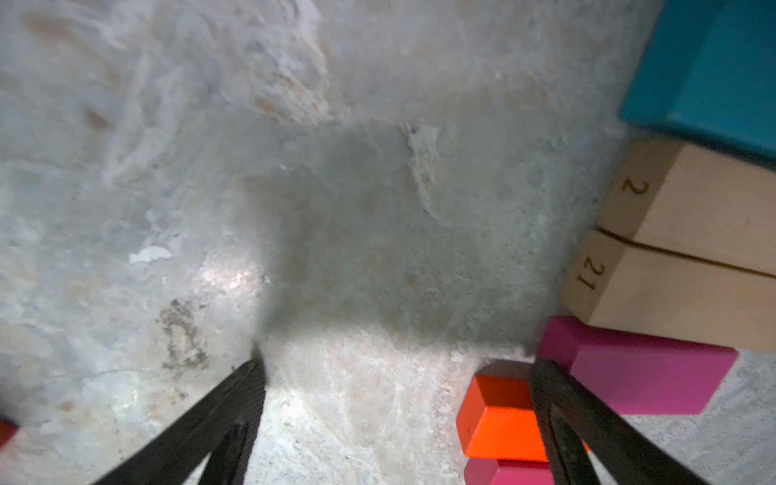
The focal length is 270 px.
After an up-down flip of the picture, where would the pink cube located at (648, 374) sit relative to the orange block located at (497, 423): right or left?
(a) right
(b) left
(a)
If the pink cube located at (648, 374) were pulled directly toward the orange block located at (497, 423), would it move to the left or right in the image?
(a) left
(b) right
(a)
